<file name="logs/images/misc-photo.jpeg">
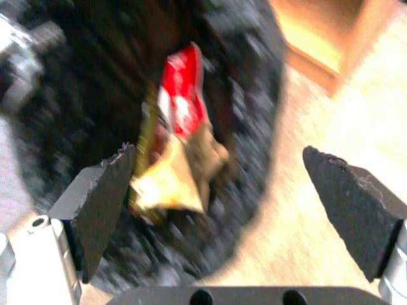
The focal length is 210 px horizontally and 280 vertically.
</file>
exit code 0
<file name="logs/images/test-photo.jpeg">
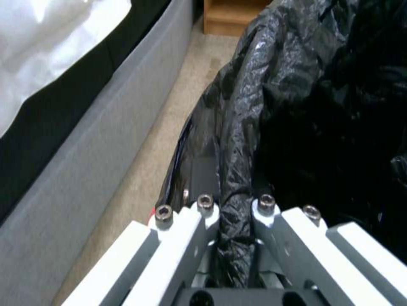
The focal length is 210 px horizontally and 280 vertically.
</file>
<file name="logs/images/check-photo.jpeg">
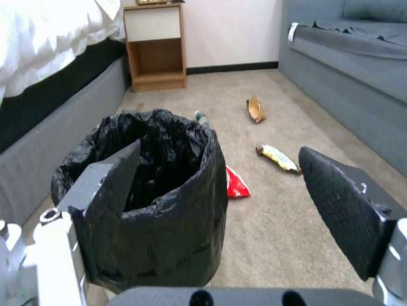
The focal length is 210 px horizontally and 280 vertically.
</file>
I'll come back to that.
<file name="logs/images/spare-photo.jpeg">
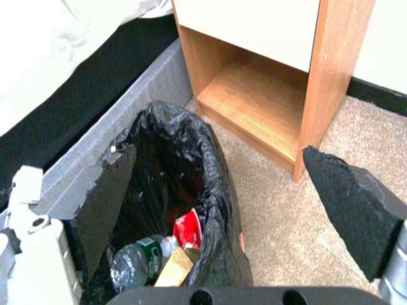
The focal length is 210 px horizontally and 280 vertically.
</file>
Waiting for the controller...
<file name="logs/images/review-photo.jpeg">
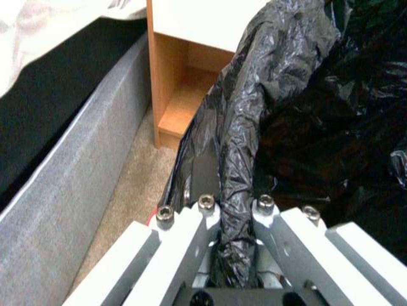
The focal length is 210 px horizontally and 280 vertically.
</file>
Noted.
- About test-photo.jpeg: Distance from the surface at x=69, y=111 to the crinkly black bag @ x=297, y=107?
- approx. 393 millimeters
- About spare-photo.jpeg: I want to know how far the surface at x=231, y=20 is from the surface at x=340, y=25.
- approx. 205 millimeters
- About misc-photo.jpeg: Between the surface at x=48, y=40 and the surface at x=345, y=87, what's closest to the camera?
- the surface at x=48, y=40
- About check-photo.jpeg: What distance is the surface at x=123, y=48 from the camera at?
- approx. 1621 millimeters
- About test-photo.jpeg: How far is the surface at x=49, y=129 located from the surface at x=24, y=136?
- approx. 45 millimeters
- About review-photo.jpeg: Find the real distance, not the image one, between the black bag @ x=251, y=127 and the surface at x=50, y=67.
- approx. 370 millimeters
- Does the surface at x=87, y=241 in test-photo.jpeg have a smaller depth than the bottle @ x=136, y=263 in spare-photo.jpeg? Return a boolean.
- false
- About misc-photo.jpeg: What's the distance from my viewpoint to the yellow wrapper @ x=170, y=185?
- approx. 279 millimeters
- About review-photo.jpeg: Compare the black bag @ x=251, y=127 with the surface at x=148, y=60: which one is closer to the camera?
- the black bag @ x=251, y=127
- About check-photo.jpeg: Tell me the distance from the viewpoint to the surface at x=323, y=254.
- approx. 518 millimeters
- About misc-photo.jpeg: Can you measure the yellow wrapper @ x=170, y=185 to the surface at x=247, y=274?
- approx. 243 millimeters
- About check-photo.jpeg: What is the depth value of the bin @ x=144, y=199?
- approx. 495 millimeters
